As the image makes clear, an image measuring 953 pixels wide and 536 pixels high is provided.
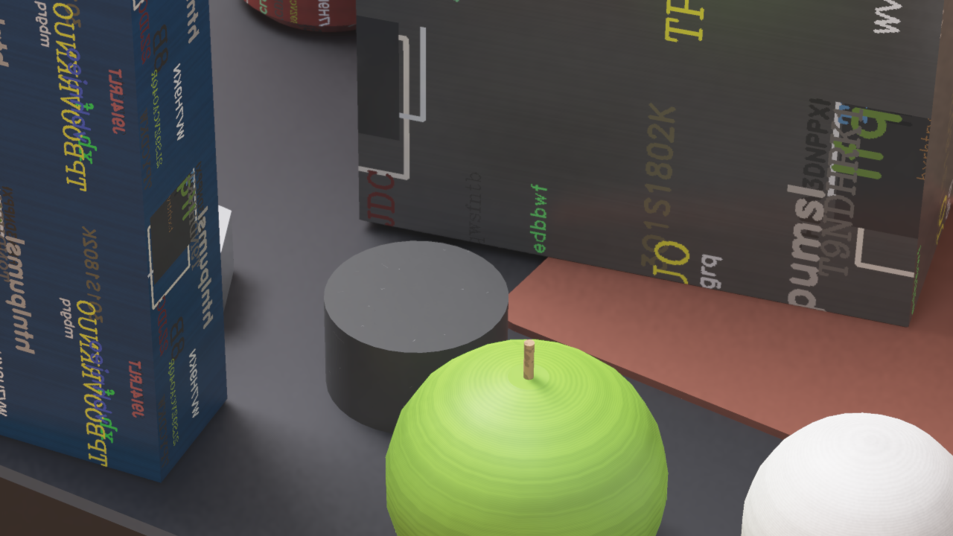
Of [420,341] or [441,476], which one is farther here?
[420,341]

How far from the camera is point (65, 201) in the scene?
0.802 metres

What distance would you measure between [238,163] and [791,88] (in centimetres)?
18.1

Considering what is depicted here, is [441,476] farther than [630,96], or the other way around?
[630,96]

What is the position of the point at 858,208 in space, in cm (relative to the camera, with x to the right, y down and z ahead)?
(10.1, -1.6, 87.8)

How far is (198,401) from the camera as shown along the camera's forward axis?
854 millimetres

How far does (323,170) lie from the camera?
0.957m

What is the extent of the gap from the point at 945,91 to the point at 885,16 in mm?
43

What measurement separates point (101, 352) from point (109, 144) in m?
0.065

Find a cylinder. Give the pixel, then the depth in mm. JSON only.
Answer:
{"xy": [405, 323], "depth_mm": 855}

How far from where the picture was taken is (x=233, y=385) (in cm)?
87.7

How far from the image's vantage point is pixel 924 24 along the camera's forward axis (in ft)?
2.751

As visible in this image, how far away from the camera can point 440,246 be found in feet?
2.893

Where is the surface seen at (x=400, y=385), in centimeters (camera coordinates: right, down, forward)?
(-1.9, 3.0, 85.2)

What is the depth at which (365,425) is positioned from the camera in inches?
34.05

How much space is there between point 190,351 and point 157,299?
0.102 ft

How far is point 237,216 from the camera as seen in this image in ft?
3.081

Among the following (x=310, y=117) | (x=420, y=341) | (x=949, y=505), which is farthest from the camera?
(x=310, y=117)
